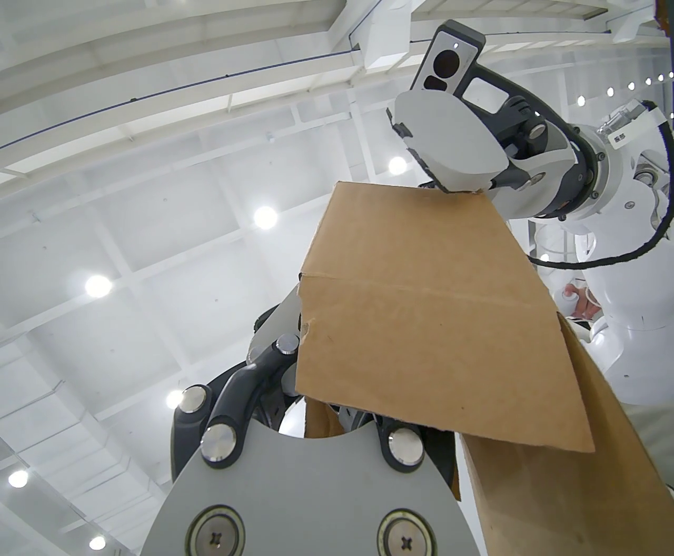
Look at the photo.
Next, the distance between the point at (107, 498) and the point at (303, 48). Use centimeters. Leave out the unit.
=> 734.7
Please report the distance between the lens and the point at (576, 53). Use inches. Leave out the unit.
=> 134.8
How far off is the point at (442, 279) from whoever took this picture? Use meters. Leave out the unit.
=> 0.075
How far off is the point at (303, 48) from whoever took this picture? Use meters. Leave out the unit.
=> 2.750
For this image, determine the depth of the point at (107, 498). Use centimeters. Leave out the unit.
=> 396.9
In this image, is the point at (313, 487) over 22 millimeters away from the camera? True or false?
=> True.
